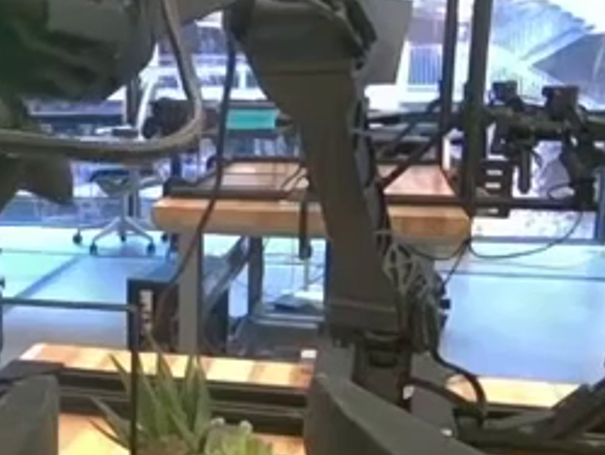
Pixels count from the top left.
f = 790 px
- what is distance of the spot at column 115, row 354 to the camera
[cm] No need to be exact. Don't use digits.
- eighty-seven centimetres
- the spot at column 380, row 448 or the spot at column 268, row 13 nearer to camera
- the spot at column 380, row 448
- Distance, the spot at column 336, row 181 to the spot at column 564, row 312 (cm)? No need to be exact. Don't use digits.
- three hundred forty centimetres
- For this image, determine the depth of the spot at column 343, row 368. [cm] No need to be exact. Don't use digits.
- seventy-six centimetres
